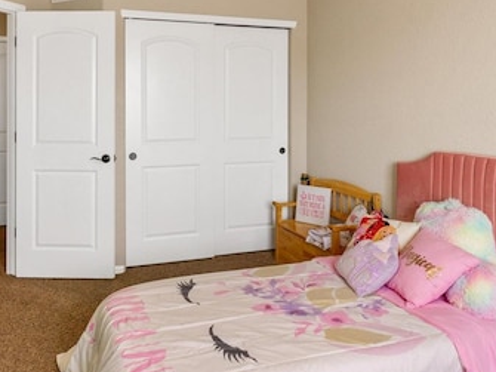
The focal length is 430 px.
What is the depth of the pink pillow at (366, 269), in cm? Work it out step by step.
Edges: (334, 265), (398, 265)
Real span ≈ 30.5 cm
Apparent span = 398 - 334 = 64 px
Depth = focal length * real span / apparent span = 430 * 30.5 / 64 = 204.9 cm
